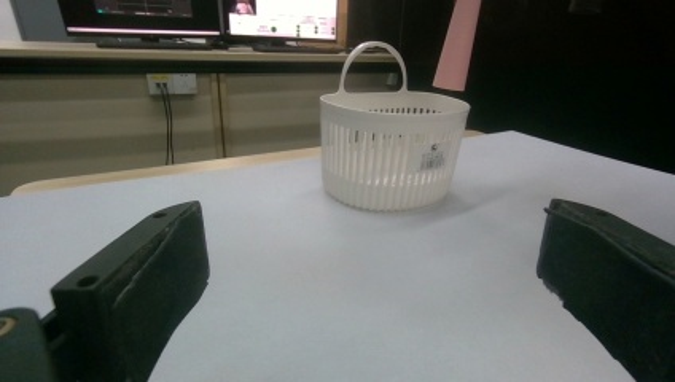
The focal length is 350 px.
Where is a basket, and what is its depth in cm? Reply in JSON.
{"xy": [392, 131], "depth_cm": 30.4}
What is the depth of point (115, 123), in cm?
126.0
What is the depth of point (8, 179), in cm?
117.4
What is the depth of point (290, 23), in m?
1.755
